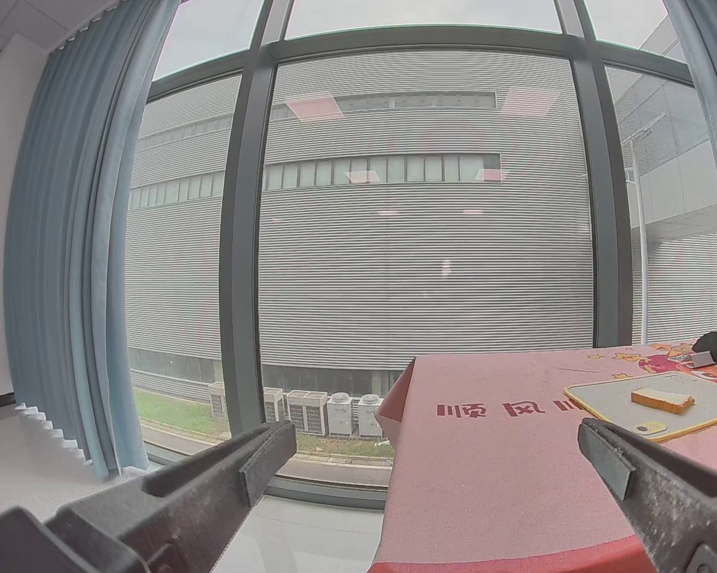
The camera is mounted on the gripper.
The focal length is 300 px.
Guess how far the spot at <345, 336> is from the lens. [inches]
It's 47 in away.

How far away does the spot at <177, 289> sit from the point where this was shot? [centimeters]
The depth is 136 cm.

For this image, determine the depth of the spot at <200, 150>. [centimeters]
About 132 cm.

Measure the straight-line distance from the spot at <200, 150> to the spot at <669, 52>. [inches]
Straight line: 93 in.

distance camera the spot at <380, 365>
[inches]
The depth is 46 in.

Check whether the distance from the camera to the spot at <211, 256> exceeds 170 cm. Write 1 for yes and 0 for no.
0

